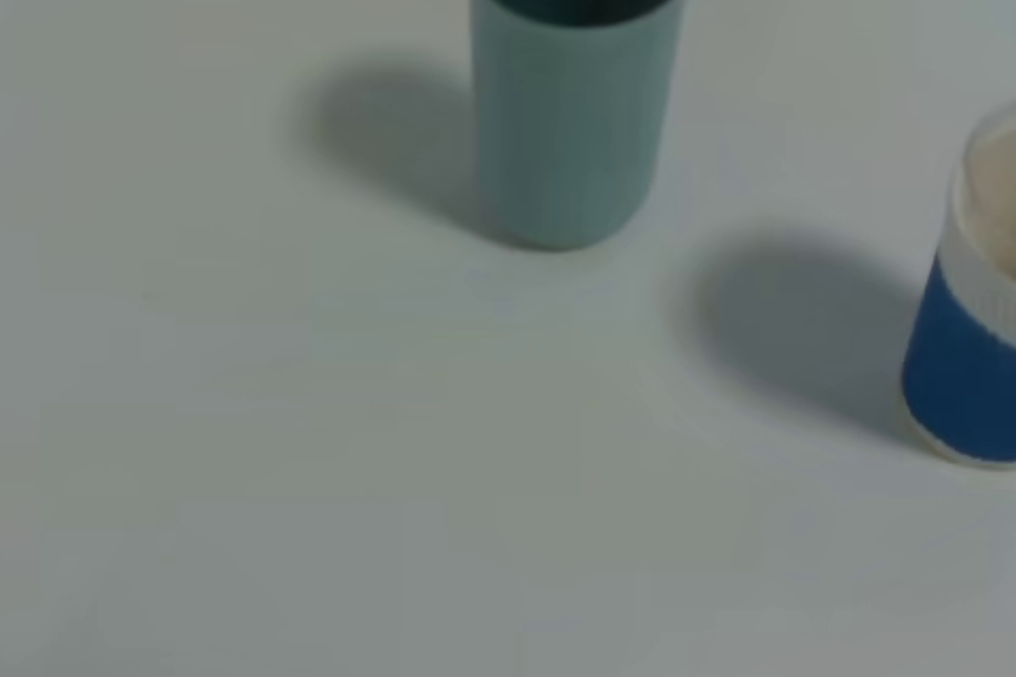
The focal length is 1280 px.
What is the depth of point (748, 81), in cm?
48.2
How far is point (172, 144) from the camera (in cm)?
47.4
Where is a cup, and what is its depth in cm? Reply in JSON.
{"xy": [576, 30], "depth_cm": 35.6}
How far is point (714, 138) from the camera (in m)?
0.467
